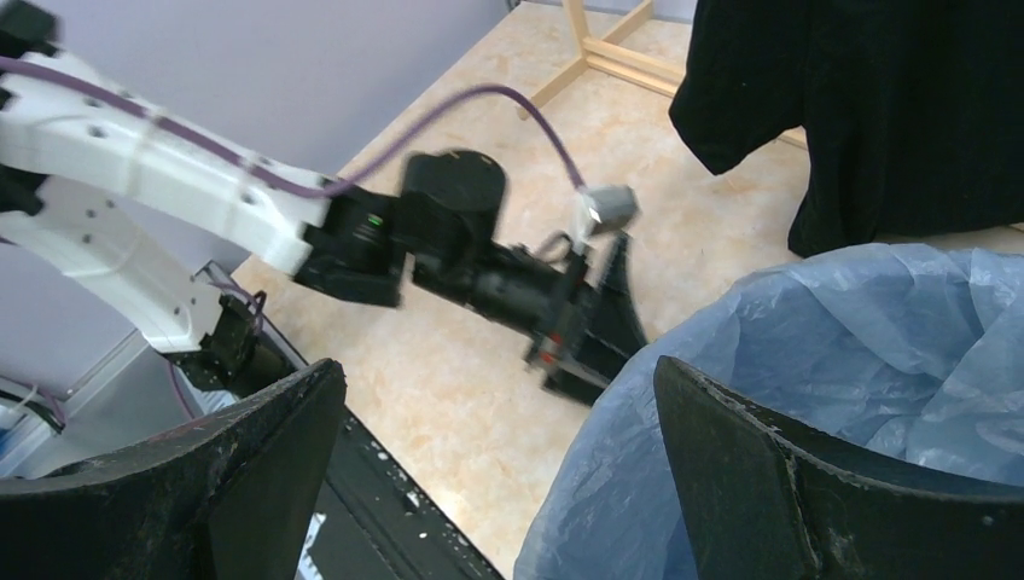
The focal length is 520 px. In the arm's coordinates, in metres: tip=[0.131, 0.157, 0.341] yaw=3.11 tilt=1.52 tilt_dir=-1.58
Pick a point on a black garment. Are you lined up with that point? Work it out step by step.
Black garment: pixel (894, 73)
Where the gripper would land if lowered straight down: (642, 565)
Gap right in the image ≈ 0.204 m
Gap up in the image ≈ 0.210 m
Image right, in the arm's axes = (cos(yaw), sin(yaw)) = (cos(3.11), sin(3.11)) = (-1.000, 0.032)
Image up, in the arm's axes = (-sin(yaw), cos(yaw)) = (-0.032, -1.000)
Move = gap right × image right + gap up × image up = 0.204 × (-1.000, 0.032) + 0.210 × (-0.032, -1.000) = (-0.211, -0.203) m
Target = tip + move = (0.131, 0.157) + (-0.211, -0.203) = (-0.080, -0.046) m
Distance to move = √((-0.211)² + (-0.203)²) = 0.293 m
Lined up (within 0.02 m)? 0.293 ≥ 0.02, so no
